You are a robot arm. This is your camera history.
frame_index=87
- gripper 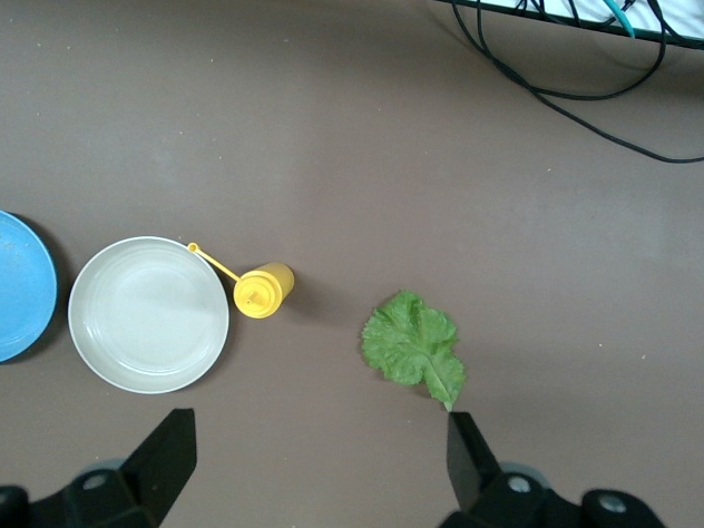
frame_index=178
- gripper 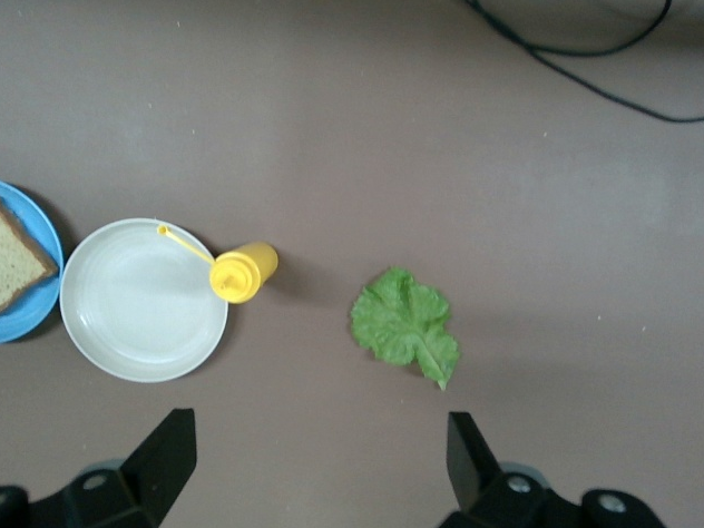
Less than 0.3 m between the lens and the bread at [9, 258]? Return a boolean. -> false
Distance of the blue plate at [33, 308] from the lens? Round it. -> Maybe 0.53 m.
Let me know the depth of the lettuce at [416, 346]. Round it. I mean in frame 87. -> The depth is 0.57 m.
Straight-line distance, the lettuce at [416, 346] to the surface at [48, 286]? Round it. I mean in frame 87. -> 0.47 m or so.
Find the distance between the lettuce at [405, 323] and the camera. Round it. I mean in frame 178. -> The camera is 0.54 m from the lettuce at [405, 323].
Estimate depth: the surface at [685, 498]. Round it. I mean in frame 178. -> It's roughly 0.60 m from the lens.
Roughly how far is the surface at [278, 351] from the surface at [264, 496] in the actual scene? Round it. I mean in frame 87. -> Roughly 0.20 m in a straight line.
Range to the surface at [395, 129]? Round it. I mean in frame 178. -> It's about 0.53 m away.
